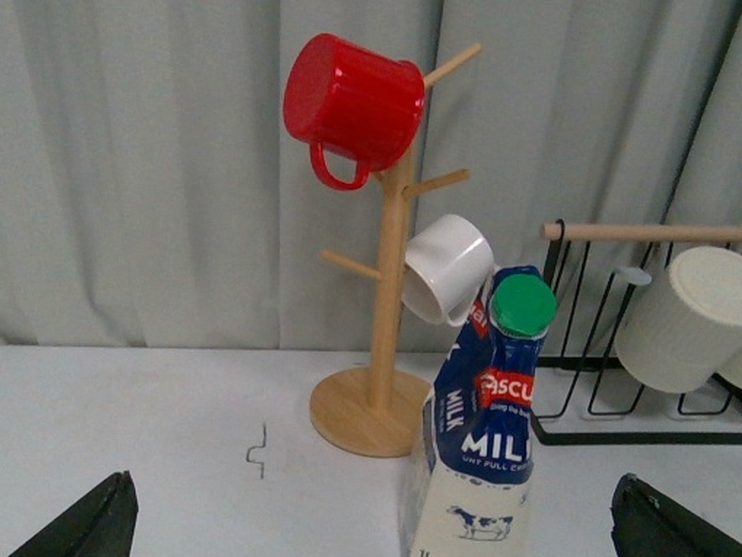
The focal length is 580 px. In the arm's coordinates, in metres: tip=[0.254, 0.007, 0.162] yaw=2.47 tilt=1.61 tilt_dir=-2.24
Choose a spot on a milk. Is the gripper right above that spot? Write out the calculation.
Milk: pixel (474, 435)
Where the gripper would land: below the picture
Error right in the picture ~ 0.081 m
Error up in the picture ~ 0.171 m
Picture right, in the arm's axes = (cos(yaw), sin(yaw)) = (cos(2.47), sin(2.47)) = (-0.783, 0.622)
Picture up, in the arm's axes = (-sin(yaw), cos(yaw)) = (-0.622, -0.783)
Move = error right * picture right + error up * picture up = 0.081 * (-0.783, 0.622) + 0.171 * (-0.622, -0.783) = (-0.170, -0.084) m
Goal = tip + move = (0.254, 0.007) + (-0.170, -0.084) = (0.084, -0.077) m
Distance to move = sqrt((-0.170)**2 + (-0.084)**2) = 0.190 m
Lined up (within 0.02 m)? 0.190 >= 0.02, so no
